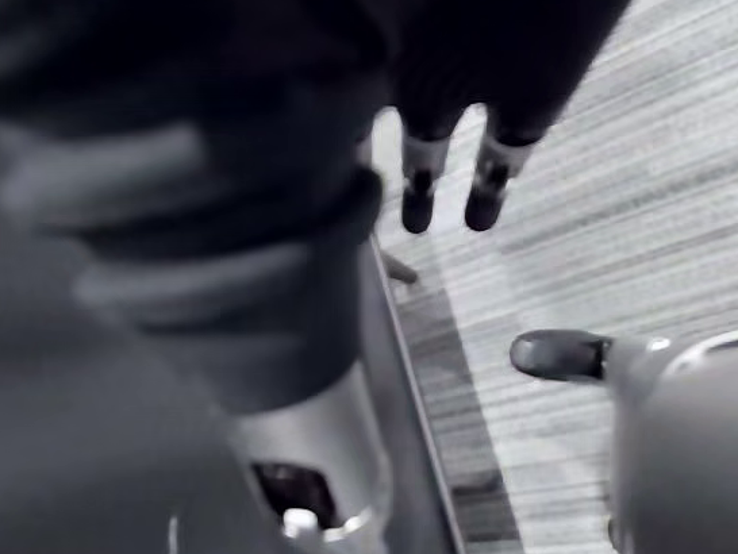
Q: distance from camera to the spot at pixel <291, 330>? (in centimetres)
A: about 6.6 centimetres
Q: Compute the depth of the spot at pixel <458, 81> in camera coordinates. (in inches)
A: about 4.1 inches
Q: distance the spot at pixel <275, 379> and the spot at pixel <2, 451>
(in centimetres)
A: about 11.6 centimetres
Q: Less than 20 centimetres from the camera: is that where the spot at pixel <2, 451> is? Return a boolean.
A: true
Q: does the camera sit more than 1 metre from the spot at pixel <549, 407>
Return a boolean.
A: false
